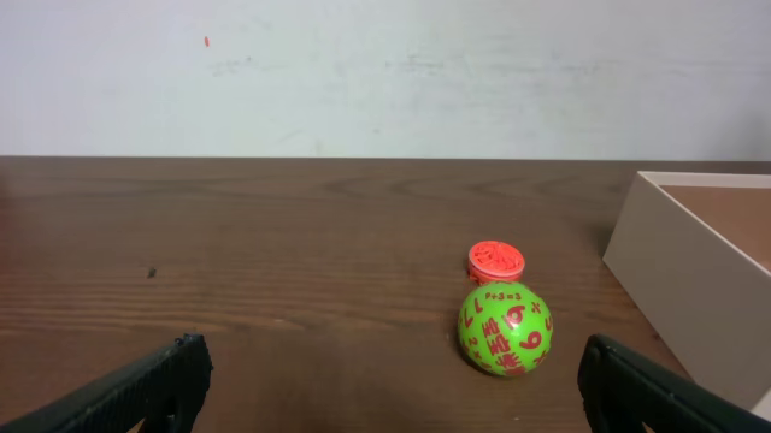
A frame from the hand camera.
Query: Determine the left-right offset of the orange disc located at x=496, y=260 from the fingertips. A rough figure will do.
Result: 10 centimeters right
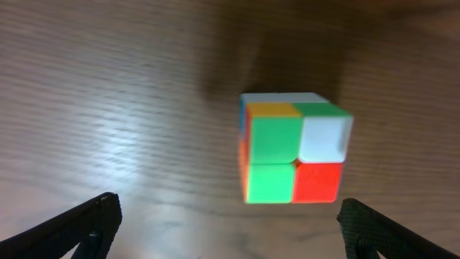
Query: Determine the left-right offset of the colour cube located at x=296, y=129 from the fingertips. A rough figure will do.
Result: 3 centimeters right
